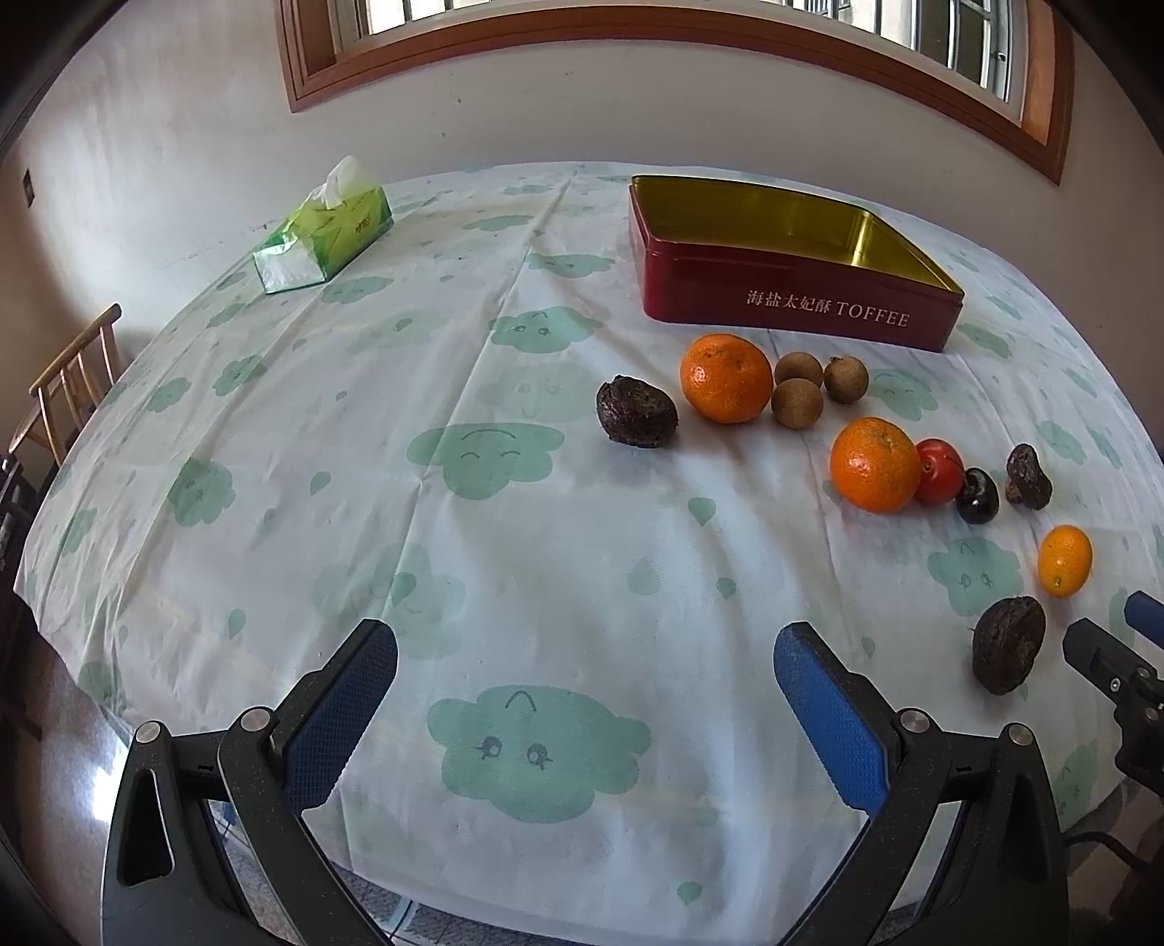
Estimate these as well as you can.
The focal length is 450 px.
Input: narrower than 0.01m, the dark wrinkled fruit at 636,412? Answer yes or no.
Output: No.
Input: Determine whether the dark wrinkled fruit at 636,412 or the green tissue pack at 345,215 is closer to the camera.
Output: dark wrinkled fruit
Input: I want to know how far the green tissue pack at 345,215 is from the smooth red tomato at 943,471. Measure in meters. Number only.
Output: 0.500
